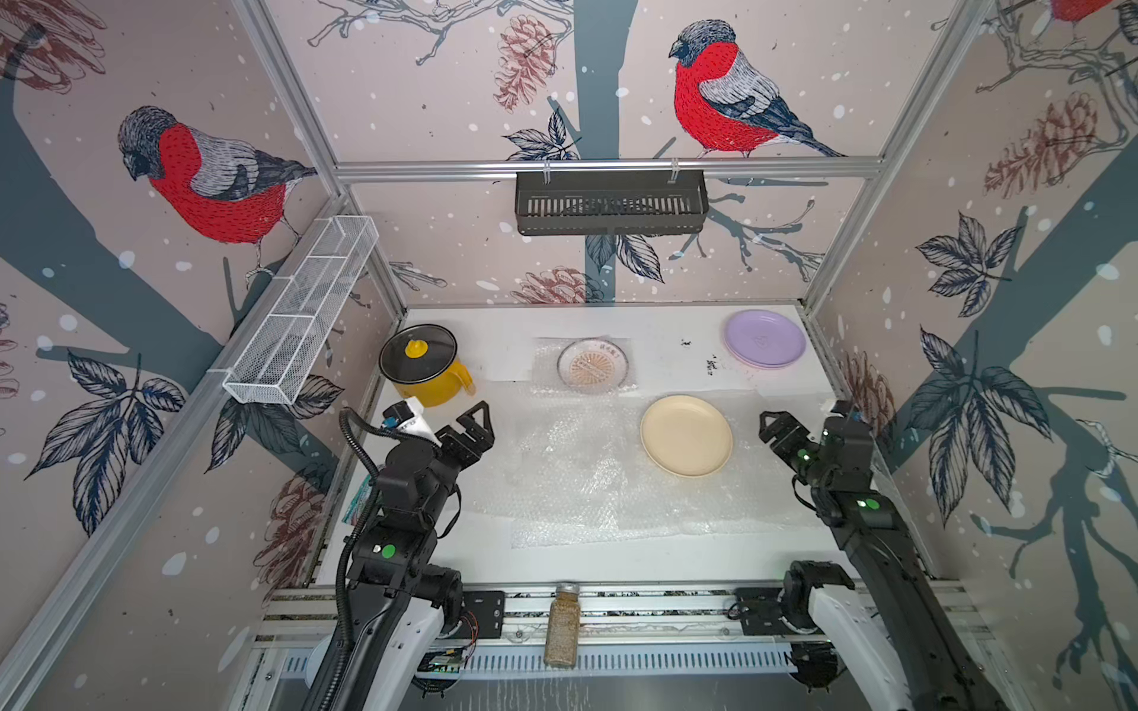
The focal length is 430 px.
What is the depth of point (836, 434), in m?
0.61
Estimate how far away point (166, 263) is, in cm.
60.8
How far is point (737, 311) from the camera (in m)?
1.21
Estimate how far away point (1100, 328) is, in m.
0.53
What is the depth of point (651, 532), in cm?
83.5
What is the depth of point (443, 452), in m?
0.64
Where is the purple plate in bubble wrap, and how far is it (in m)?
(761, 339), 1.139 m
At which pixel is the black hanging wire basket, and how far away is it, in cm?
(565, 207), 108.0 cm
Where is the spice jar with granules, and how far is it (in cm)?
(561, 630), 69.1 cm
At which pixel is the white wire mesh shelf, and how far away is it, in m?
(275, 361), 0.718 m
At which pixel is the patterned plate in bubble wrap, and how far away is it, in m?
(584, 365), 1.090 m
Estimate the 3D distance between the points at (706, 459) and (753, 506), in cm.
13.0
